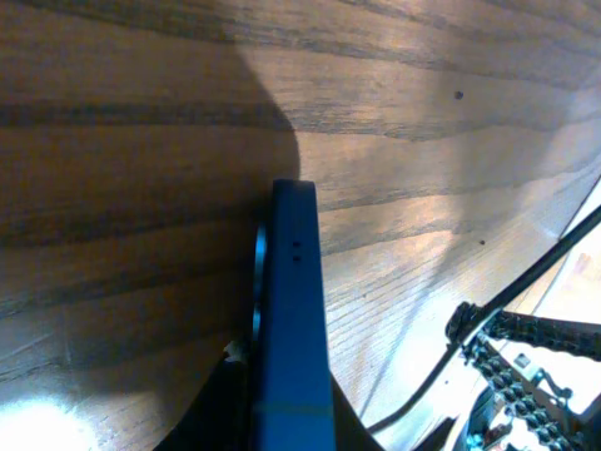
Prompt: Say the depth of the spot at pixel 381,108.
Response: The spot at pixel 381,108 sits 8.5 cm from the camera.

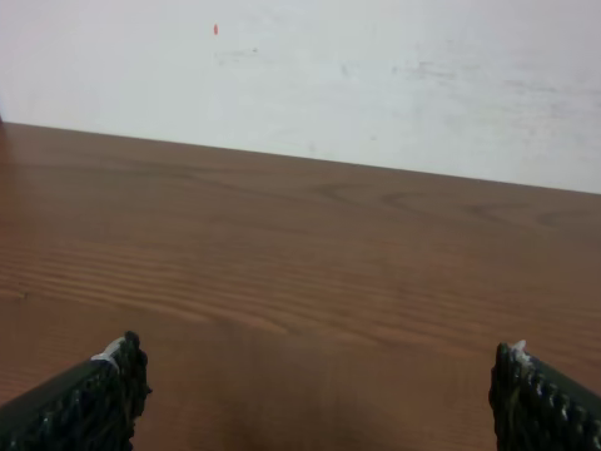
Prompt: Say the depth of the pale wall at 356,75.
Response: The pale wall at 356,75 sits 54.9 cm from the camera.

